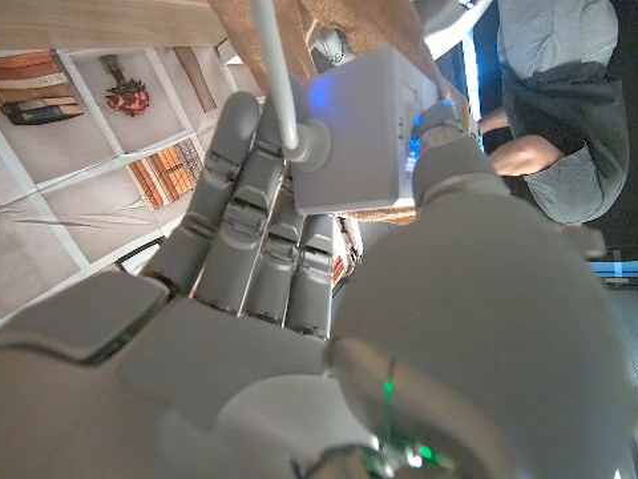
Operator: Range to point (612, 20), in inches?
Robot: Around 47.2 inches
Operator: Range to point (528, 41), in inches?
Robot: Around 48.5 inches
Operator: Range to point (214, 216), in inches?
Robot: Around 4.2 inches
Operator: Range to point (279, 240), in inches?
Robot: Around 4.9 inches
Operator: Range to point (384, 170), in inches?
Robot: Around 4.2 inches
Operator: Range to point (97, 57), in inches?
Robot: Around 22.0 inches
